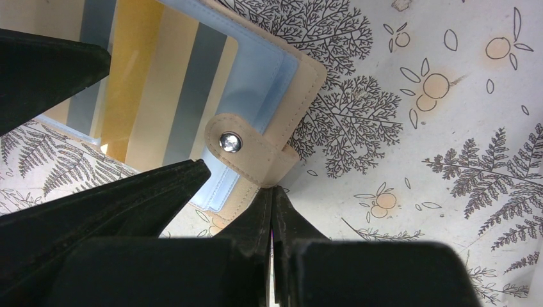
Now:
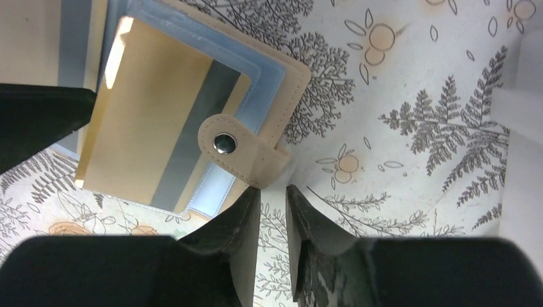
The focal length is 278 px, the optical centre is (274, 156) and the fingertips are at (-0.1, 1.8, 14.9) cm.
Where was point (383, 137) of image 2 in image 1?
[425, 179]
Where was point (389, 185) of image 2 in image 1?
[424, 223]
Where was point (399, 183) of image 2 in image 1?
[435, 223]
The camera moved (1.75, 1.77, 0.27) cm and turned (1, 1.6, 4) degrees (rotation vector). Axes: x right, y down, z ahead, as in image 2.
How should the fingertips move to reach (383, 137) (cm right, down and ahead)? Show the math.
Same point in image 1: (425, 179)
Lens distortion: small
With the camera's turn undone = (425, 179) rotated by (-1, -1.6, -4) degrees = (417, 173)
Parallax in y = 173 - 137 = 36 px
Pixels from centre = 173 - 156 = 17 px
Depth = (focal length · move down - pixels from centre · move ahead) / parallax = (278 · 1.77 - 17 · 0.27) / 36 = (492.06 - 4.59) / 36 = 487.47 / 36 = 13.5 cm
Right of the camera = (x - centre x) · depth / focal length = (383 - 274) · 13.5 / 278 = 5.3 cm
Down from the camera = (y - centre y) · depth / focal length = (137 - 156) · 13.5 / 278 = -0.9 cm
Offset = (right, down, depth) - fingertips = (5.3, -0.9, 13.5) - (-0.1, 1.8, 14.9) = (5.4, -2.7, -1.4) cm
Would closing now pinch that exact spot? no
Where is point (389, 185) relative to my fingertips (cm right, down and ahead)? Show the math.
Same point in image 1: (424, 223)
Lens distortion: small
With the camera's turn undone = (424, 223) rotated by (-1, -1.6, -4) degrees = (419, 217)
Parallax in y = 217 - 185 = 32 px
Pixels from centre = 217 - 156 = 61 px
Depth = (focal length · move down - pixels from centre · move ahead) / parallax = (278 · 1.77 - 61 · 0.27) / 32 = (492.06 - 16.47) / 32 = 475.59 / 32 = 14.9 cm
Right of the camera = (x - centre x) · depth / focal length = (389 - 274) · 14.9 / 278 = 6.2 cm
Down from the camera = (y - centre y) · depth / focal length = (185 - 156) · 14.9 / 278 = 1.6 cm
Offset = (right, down, depth) - fingertips = (6.2, 1.6, 14.9) - (-0.1, 1.8, 14.9) = (6.3, -0.2, 0.0) cm
Would closing now pinch that exact spot? no
